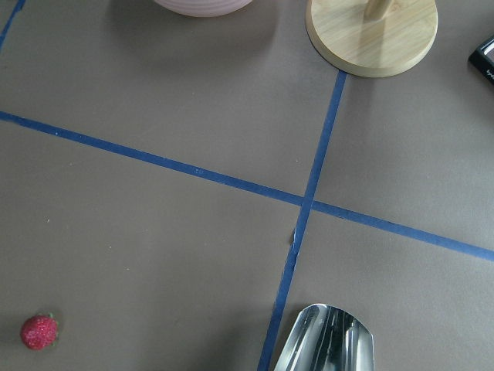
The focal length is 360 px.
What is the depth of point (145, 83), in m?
0.41
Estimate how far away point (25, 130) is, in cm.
40.0
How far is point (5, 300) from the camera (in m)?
0.36
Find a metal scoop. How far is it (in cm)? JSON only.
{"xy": [328, 340], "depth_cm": 33.7}
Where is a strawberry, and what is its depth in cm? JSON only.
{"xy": [40, 328], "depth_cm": 33.8}
